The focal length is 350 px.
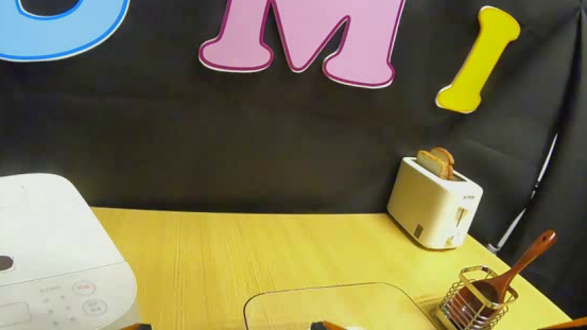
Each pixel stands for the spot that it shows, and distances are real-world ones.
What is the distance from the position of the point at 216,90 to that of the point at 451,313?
0.554 meters

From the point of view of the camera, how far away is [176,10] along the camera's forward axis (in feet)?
1.408

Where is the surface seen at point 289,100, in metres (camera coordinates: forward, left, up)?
(0.582, 0.005, 0.127)

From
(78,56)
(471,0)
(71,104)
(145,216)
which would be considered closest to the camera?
(78,56)

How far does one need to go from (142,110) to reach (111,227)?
0.281m

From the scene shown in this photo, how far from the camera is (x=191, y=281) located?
1.678ft

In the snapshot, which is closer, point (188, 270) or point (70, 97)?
point (70, 97)

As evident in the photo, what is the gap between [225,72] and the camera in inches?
20.32

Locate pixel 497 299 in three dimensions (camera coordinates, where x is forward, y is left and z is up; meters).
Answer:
(0.395, -0.305, -0.209)

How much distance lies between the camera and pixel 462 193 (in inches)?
25.12

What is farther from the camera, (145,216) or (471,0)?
(145,216)

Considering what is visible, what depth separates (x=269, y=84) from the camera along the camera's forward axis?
1.812 feet

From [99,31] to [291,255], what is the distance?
554 mm

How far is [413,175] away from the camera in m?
0.713

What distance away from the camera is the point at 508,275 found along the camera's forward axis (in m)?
0.401

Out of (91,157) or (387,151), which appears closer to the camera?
(91,157)

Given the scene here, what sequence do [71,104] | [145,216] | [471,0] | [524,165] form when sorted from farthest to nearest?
[524,165] > [145,216] > [471,0] > [71,104]

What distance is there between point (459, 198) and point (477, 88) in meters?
0.257

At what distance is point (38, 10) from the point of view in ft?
1.128

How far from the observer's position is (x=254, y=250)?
0.633 m

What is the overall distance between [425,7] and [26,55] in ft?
2.178

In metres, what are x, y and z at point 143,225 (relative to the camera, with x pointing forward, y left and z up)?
(0.627, 0.298, -0.139)

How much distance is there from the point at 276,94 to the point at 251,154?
0.460 feet
